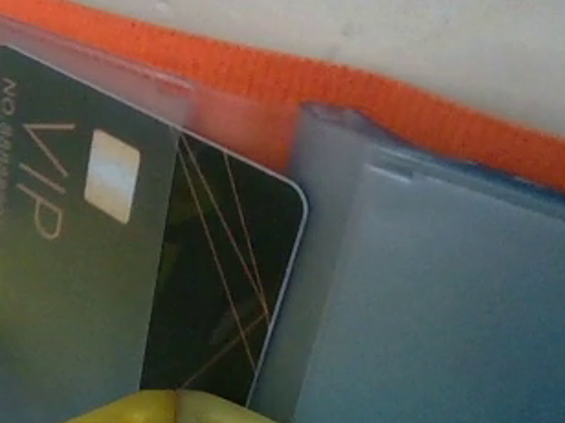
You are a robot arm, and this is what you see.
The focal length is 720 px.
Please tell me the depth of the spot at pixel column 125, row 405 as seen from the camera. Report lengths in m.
0.085
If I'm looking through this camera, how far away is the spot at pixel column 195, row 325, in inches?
3.9
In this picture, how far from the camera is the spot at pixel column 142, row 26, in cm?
9.5
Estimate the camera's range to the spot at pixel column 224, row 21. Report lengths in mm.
90
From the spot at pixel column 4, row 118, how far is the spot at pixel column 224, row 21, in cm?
4.2
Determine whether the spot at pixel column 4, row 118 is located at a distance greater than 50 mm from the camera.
Yep
